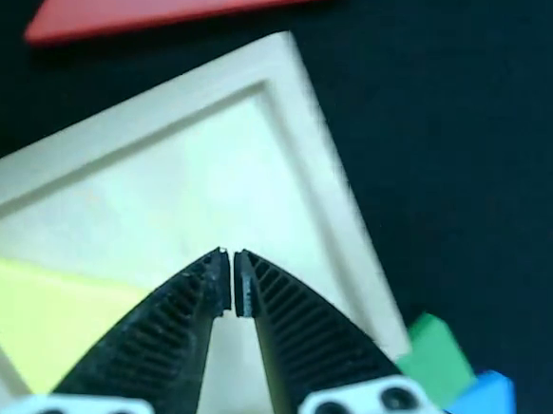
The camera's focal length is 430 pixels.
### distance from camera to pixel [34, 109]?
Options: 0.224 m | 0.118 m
0.118 m

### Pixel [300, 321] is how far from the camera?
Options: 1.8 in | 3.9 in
3.9 in

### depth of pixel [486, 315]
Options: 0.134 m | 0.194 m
0.194 m

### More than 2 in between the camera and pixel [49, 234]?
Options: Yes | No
Yes

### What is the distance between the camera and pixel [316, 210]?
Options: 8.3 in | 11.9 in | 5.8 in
5.8 in

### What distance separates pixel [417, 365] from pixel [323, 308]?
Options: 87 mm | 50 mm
87 mm

